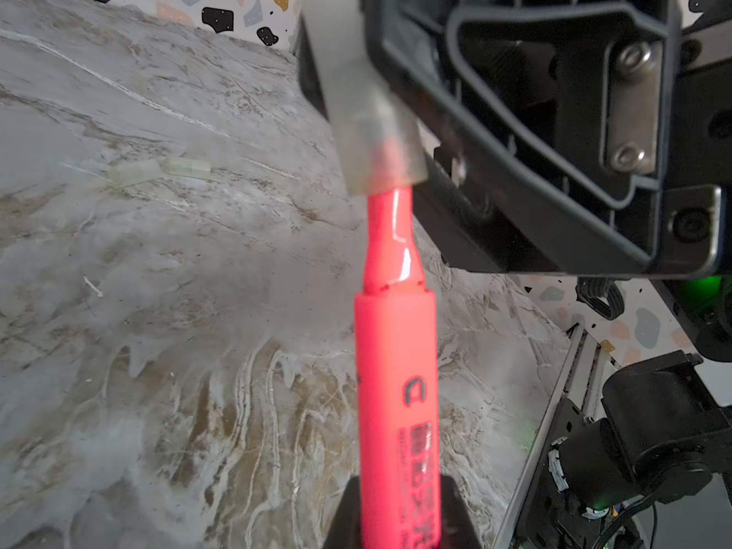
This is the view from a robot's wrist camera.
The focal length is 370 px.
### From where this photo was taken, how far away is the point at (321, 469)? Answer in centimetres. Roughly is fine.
25

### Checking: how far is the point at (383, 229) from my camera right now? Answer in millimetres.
63

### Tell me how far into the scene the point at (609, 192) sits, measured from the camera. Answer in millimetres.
81

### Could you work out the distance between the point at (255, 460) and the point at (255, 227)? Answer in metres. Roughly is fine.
0.21

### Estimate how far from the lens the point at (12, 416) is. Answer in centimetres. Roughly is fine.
20

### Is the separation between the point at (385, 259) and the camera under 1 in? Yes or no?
No.

